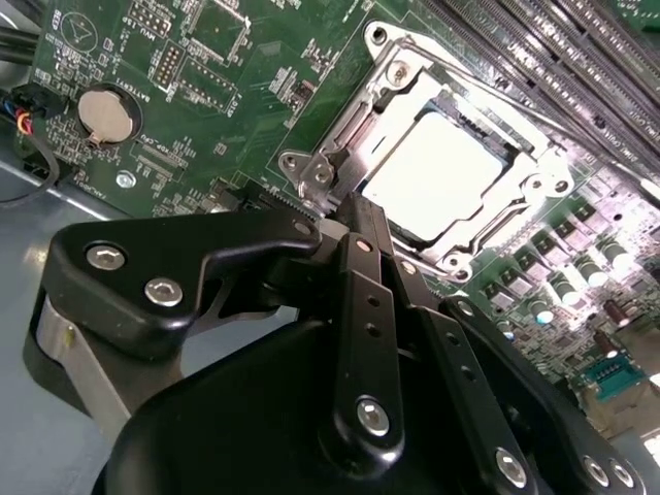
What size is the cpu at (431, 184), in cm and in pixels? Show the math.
Actual size ≈ 4.3 cm
Edges: (400, 225), (470, 136)
Size in pixels = sqrt((470 - 400)^2 + (225 - 136)^2) = 113 px
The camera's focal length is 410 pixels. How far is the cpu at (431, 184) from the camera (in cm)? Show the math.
Distance from the camera = focal length * actual size / size in pixels = 410 * 4.3 / 113 = 15.6 cm
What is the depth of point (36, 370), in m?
0.081
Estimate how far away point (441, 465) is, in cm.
6.8
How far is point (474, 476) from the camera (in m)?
0.062
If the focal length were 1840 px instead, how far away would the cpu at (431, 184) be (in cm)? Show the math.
Distance from the camera = focal length * actual size / size in pixels = 1840 * 4.3 / 113 = 70.0 cm
